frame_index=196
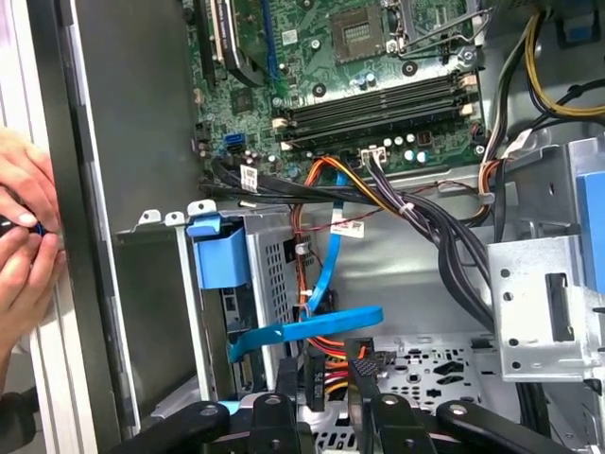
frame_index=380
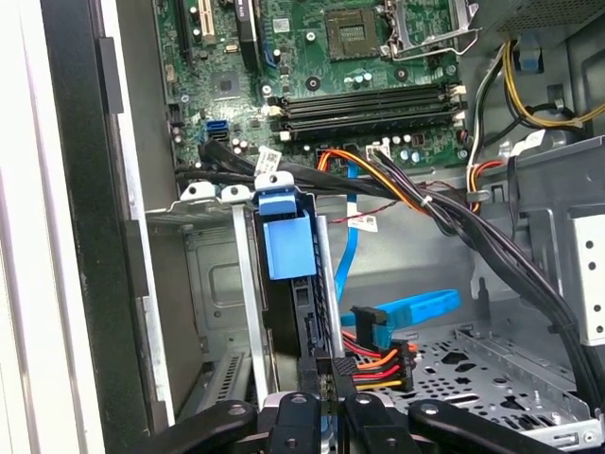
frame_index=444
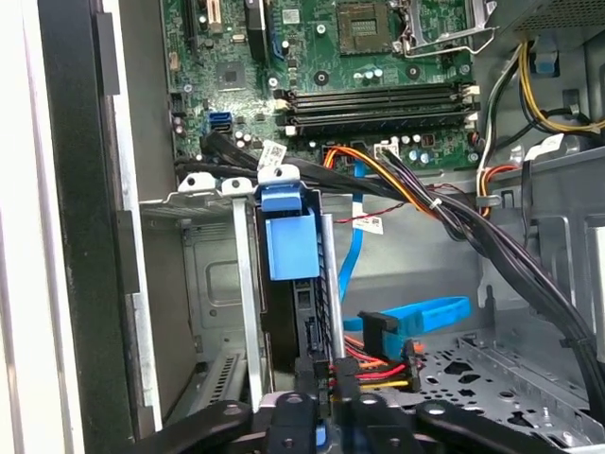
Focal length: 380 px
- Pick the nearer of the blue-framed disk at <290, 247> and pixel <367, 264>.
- the blue-framed disk at <290, 247>
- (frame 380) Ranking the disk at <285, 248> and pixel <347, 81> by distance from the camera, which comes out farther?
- pixel <347, 81>
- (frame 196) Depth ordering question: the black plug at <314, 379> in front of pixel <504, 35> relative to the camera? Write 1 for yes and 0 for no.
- 1
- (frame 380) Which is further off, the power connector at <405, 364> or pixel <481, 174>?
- pixel <481, 174>
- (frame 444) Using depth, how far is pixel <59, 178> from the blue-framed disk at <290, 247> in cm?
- 9.0 cm
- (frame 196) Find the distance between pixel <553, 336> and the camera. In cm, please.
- 15.4 cm
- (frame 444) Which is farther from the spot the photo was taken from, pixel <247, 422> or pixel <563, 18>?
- pixel <563, 18>
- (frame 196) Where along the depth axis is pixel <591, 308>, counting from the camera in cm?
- 14.9 cm
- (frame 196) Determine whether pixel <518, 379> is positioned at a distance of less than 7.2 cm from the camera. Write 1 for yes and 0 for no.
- 0
